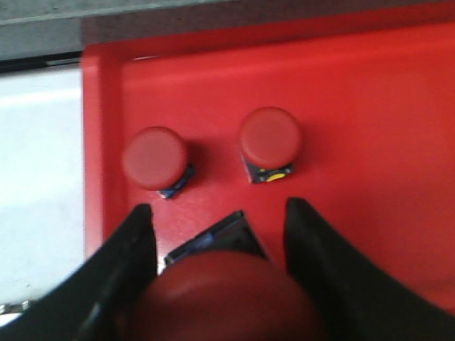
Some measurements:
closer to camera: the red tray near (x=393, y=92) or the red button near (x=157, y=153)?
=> the red button
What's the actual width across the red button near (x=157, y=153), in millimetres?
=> approximately 36 millimetres
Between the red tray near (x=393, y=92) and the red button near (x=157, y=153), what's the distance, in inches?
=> approximately 8 inches
